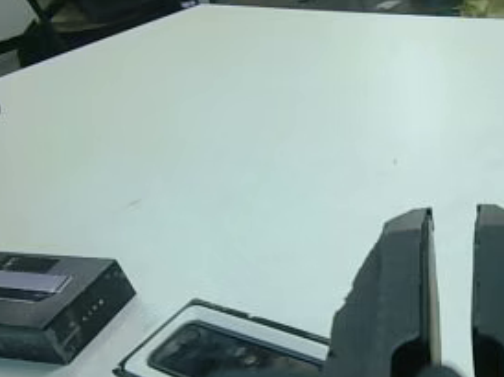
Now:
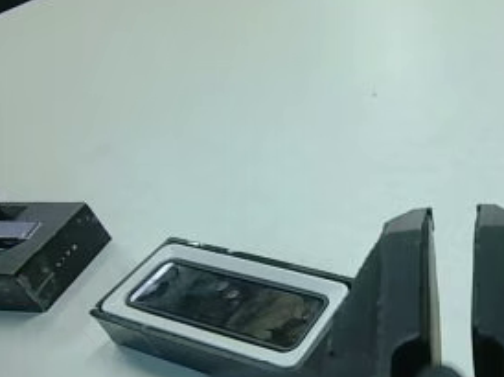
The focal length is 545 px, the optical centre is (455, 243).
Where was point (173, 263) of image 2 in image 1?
[195, 326]
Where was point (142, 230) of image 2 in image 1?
[168, 290]
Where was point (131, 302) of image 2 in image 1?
[152, 363]
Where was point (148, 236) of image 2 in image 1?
[173, 296]
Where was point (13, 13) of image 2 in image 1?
[56, 61]
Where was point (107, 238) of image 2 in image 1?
[133, 294]
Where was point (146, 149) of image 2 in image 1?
[174, 205]
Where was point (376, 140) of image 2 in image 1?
[394, 208]
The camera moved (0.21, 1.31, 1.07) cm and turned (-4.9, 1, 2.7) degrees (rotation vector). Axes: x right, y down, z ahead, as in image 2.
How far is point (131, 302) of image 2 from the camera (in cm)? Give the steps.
In image 1: (152, 363)
Lens distortion: small
Without the rotation = (152, 363) rotated by (4.9, -1, -2.7) degrees = (149, 330)
Shift in y = 330 - 302 = 28 px
Pixels from centre = 330 - 243 = 87 px
Depth = (focal length * move down - pixels from centre * move ahead) / shift = (545 * 1.31 - 87 * 1.07) / 28 = (713.95 - 93.09) / 28 = 620.86 / 28 = 22.2 cm
